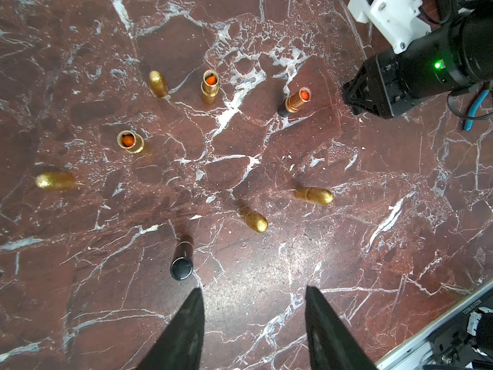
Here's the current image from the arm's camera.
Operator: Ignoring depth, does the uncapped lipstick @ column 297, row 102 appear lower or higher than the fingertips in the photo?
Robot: The uncapped lipstick @ column 297, row 102 is higher in the photo.
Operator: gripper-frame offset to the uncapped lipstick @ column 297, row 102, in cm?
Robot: Go 5.0 centimetres to the right, 3.7 centimetres up and 20.2 centimetres forward.
